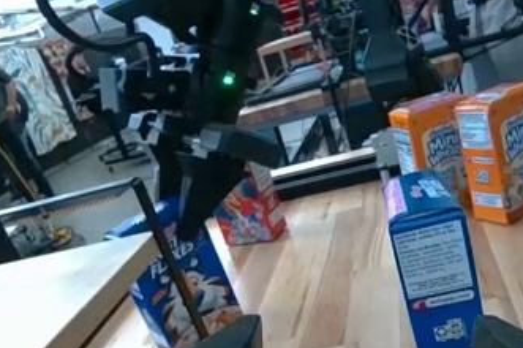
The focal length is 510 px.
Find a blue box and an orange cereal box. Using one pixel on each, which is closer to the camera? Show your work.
Blue box: at (427, 223), depth ≈ 27.4 cm
Orange cereal box: at (501, 125), depth ≈ 47.0 cm
Compare the depths: 27.4 < 47.0
Closer to the camera: blue box
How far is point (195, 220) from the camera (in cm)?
42.3
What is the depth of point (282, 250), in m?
0.605
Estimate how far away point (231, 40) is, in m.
0.406
